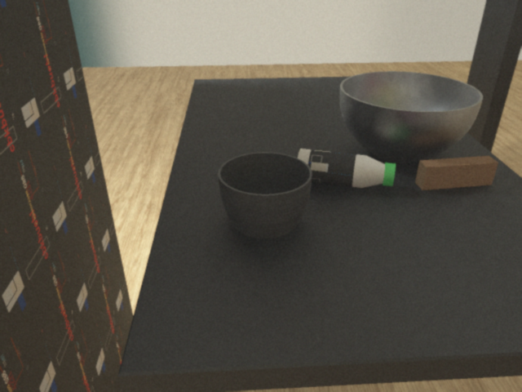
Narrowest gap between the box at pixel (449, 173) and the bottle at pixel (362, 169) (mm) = 34
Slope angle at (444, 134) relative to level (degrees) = 76
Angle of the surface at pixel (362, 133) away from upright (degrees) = 25
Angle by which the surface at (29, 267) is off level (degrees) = 90
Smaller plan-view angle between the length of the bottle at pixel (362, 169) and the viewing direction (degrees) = 75
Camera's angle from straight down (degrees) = 60
